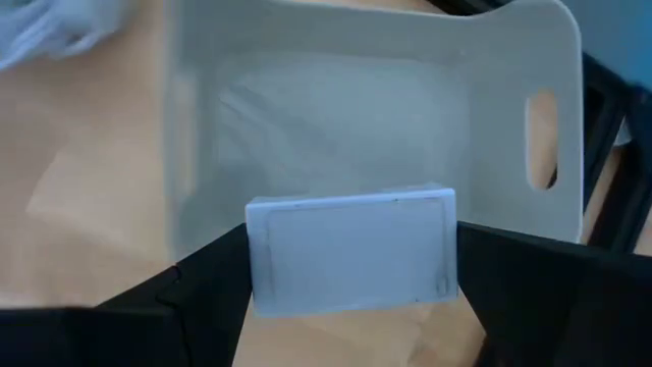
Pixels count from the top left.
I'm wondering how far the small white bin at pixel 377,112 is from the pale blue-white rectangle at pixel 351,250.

149 millimetres.

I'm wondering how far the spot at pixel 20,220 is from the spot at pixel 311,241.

193 millimetres.

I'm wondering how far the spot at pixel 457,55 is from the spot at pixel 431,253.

171 millimetres.

